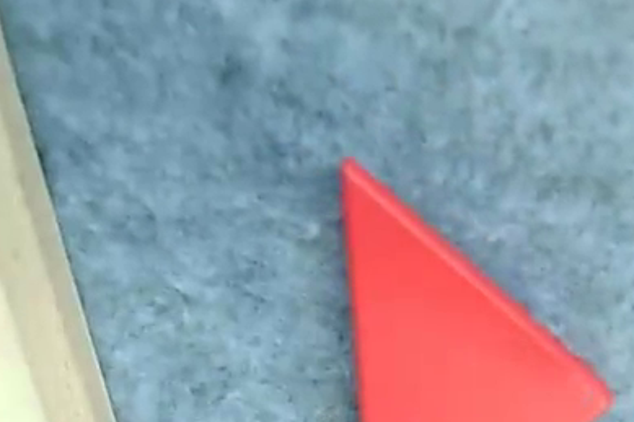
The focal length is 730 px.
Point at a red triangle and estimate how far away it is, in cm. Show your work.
Pixel: (471, 395)
Opposite edges: (358, 377), (577, 358)
Apparent size = √((577 - 358)² + (377 - 358)²) = 220 px
Real size ≈ 4.0 cm
Distance = focal length × real size / apparent size = 730 × 4.0 / 220 = 13.3 cm
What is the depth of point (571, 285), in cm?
13.7
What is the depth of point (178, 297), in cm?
14.1
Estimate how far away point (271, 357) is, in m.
0.145
